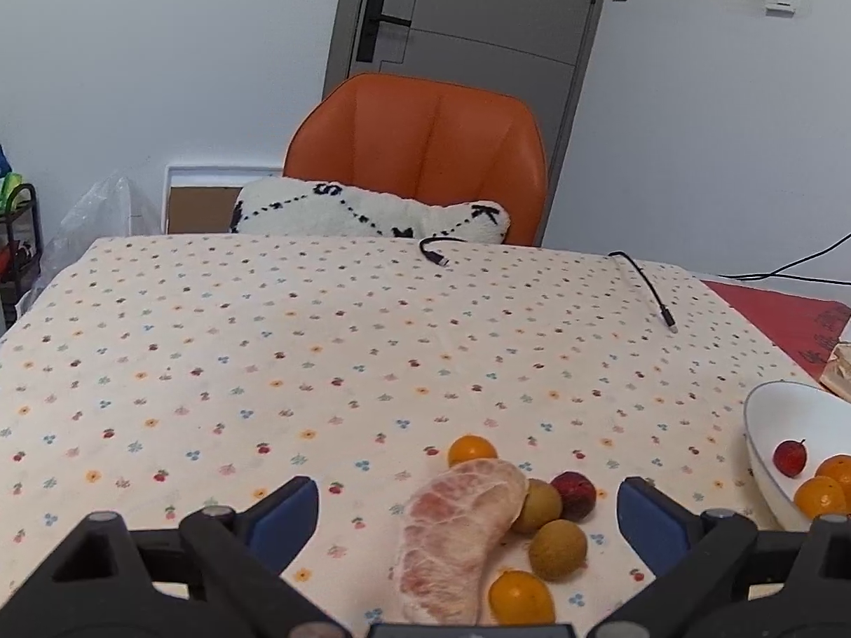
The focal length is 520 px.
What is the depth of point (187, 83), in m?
1.267
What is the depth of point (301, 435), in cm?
26.4
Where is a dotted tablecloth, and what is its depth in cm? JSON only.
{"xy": [265, 348], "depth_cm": 32.4}
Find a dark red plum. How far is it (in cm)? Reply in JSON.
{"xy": [574, 492], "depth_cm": 24.5}
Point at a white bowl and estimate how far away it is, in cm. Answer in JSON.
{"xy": [847, 423], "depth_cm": 33.9}
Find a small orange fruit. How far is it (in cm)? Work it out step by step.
Pixel: (472, 450)
Endpoints: (447, 453), (492, 444)
Size in the image = sqrt((492 - 447)**2 + (453 - 444)**2) = 46 px
Physical size ~ 2.3 cm
Depth = focal length * physical size / size in the image = 520 * 2.3 / 46 = 26.0 cm
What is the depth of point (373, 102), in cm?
87.5
